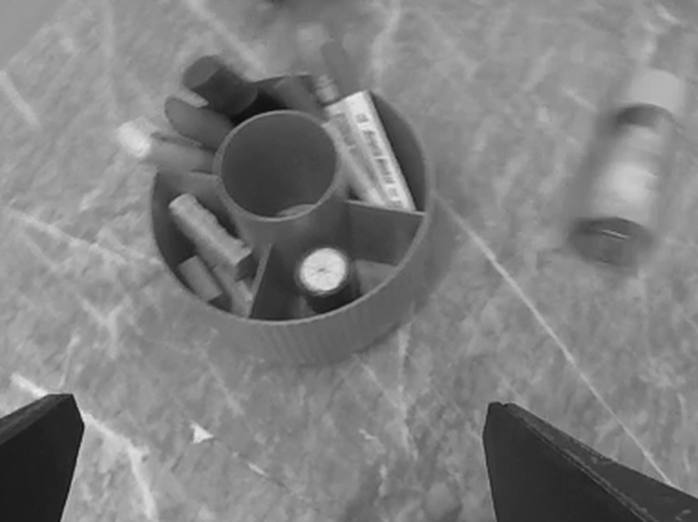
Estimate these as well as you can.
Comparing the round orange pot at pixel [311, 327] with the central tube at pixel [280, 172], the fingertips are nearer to the round orange pot.
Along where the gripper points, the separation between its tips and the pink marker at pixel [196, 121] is 23 cm.
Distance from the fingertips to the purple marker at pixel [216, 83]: 26 cm.
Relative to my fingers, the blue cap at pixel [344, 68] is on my right.
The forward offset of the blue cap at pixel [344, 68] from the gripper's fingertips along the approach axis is 26 cm.
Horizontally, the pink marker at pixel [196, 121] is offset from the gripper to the left.
